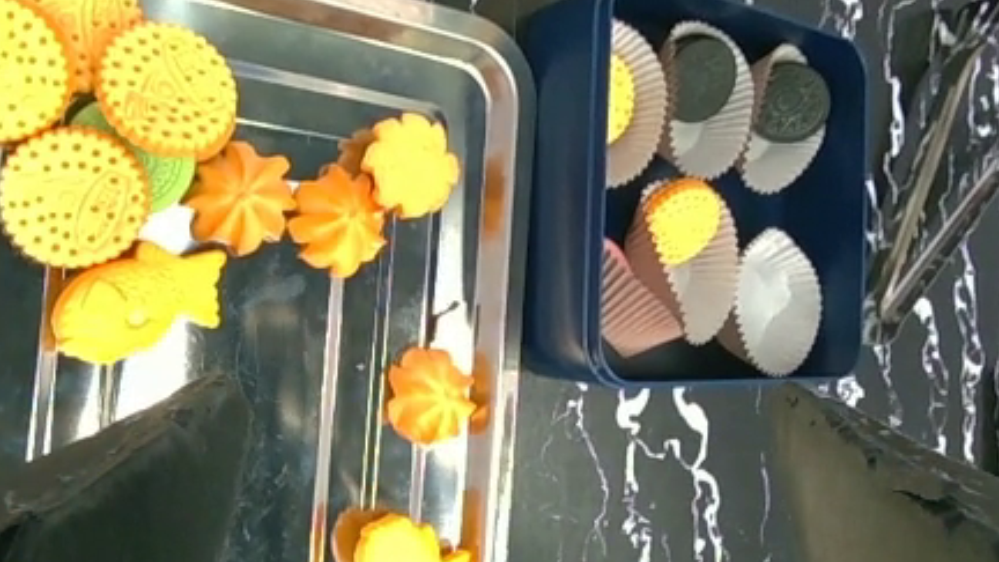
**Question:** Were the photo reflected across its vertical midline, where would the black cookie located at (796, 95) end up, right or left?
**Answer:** left

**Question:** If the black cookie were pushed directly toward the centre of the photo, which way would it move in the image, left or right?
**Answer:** left

